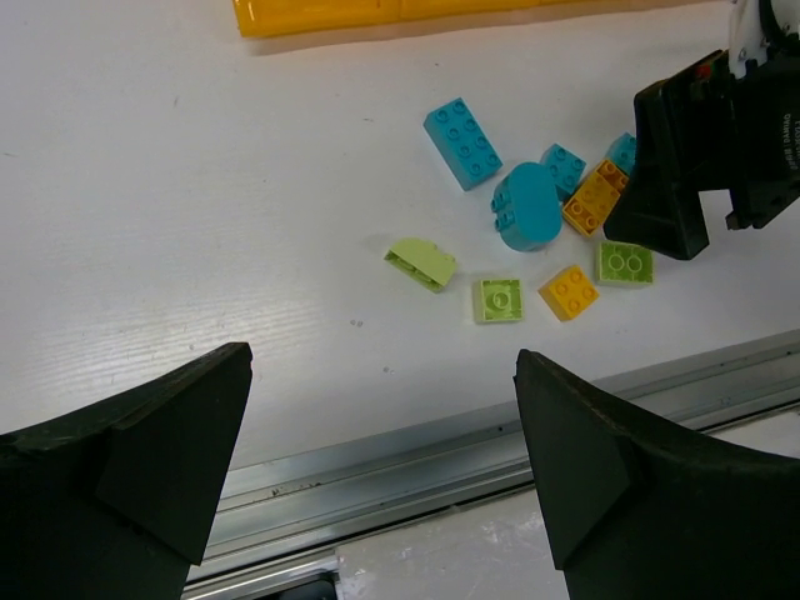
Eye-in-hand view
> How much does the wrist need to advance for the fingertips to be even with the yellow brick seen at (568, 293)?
16.4 centimeters.
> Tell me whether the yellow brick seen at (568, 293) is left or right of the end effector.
Right.
